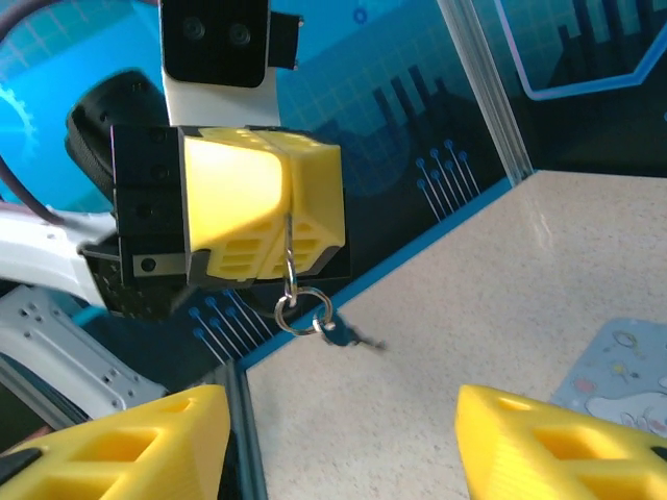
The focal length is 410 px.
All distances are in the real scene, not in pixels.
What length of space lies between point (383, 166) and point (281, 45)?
65.9cm

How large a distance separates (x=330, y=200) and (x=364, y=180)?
70.6cm

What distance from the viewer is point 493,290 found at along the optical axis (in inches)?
23.04

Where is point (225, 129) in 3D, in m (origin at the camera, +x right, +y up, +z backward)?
(-0.040, 0.046, -0.149)

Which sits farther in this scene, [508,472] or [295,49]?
[295,49]

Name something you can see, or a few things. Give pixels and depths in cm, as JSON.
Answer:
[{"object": "thin metal stem", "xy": [289, 255], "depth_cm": 12.7}]

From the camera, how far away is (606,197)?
633 mm

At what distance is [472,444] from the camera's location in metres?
0.084

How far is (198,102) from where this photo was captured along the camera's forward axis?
0.561 feet

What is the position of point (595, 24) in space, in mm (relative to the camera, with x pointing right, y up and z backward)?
(378, 333, -585)

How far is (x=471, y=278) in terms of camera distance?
2.081ft

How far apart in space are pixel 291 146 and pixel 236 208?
2.8cm

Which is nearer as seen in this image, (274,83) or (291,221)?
(291,221)

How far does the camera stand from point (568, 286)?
51.3cm

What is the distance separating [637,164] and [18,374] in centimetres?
105.5

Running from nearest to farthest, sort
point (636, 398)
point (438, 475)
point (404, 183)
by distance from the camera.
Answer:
point (636, 398) → point (438, 475) → point (404, 183)

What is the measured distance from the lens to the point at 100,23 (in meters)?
0.639

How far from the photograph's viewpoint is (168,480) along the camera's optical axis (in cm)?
6.5
